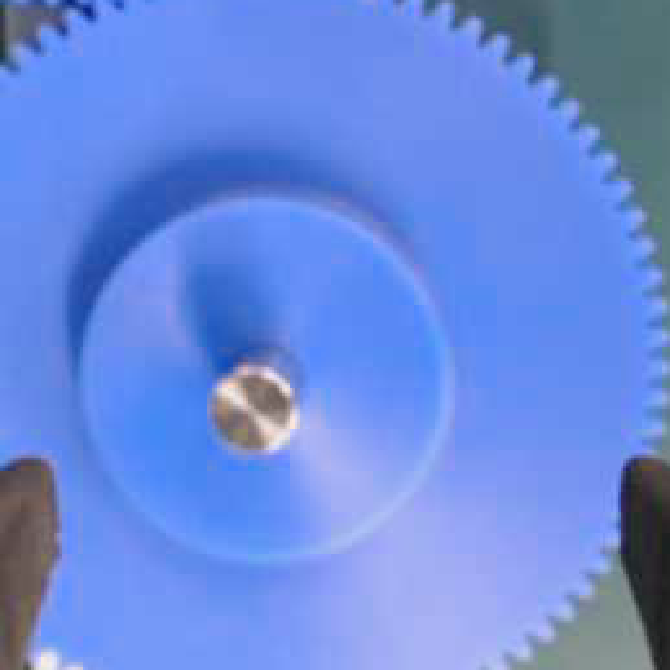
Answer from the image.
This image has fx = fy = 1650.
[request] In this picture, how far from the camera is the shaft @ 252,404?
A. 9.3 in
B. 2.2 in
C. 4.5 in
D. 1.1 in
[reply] A
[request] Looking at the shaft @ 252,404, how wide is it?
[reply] 0.5 in
